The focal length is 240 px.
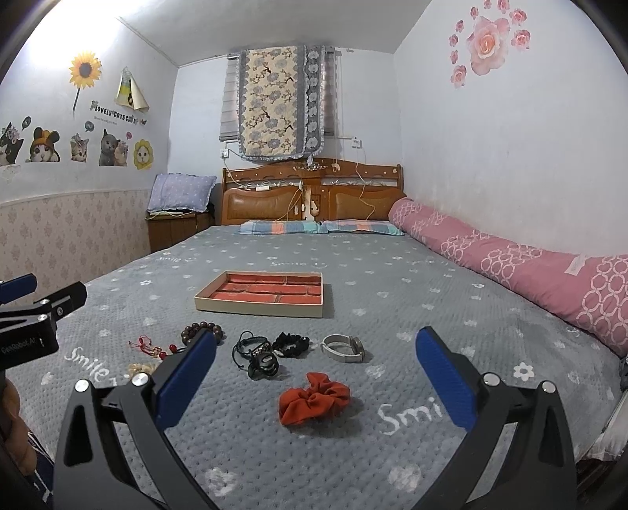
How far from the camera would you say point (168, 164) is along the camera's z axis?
223.1 cm

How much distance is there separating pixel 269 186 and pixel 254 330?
197.2cm

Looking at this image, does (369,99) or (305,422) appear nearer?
(305,422)

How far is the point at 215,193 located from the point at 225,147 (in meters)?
0.506

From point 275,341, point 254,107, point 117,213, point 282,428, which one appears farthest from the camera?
point 254,107

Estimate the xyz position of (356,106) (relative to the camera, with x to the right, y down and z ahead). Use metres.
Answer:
(0.438, -1.563, 2.134)

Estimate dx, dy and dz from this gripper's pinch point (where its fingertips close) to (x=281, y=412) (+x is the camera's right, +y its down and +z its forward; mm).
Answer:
(-43, 160, 129)

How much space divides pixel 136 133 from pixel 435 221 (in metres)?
2.666

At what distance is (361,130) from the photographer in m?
2.197

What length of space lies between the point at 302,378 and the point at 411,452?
0.209 meters

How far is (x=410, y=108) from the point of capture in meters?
1.861

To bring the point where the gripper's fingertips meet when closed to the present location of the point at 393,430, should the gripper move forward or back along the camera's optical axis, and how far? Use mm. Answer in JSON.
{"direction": "forward", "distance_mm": 111}

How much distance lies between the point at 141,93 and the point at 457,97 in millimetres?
2637

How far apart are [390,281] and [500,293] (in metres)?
0.407

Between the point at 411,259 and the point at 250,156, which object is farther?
the point at 250,156

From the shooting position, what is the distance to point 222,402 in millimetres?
283

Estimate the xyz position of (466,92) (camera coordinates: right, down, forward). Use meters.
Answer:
(0.951, -1.033, 1.017)

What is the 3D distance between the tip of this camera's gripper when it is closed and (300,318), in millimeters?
448

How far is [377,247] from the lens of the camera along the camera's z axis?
136.3 cm

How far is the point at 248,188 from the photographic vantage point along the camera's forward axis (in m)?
2.260

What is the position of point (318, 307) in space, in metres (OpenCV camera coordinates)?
(0.010, 0.117, 0.562)

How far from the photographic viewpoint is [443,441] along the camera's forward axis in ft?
0.666

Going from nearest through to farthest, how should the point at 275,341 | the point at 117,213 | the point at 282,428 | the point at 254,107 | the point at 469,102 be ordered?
the point at 282,428
the point at 275,341
the point at 469,102
the point at 117,213
the point at 254,107

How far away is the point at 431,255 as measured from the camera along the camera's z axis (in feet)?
3.868

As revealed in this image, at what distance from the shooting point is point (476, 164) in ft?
3.619

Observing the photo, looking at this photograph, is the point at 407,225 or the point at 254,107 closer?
the point at 407,225

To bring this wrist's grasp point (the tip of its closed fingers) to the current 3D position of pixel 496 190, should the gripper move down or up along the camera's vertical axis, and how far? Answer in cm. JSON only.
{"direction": "up", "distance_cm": 38.6}
